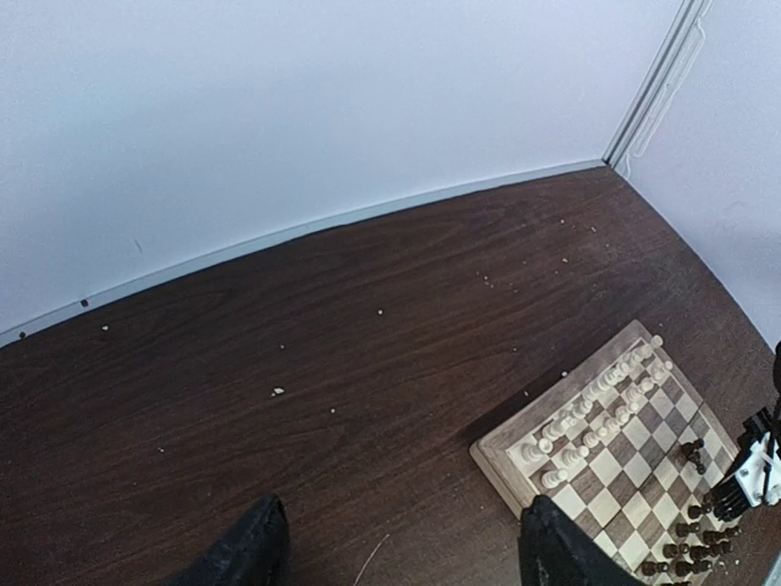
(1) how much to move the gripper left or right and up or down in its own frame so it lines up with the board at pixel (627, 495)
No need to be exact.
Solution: 22 centimetres right, 22 centimetres down
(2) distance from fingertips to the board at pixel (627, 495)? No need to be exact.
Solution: approximately 36 centimetres
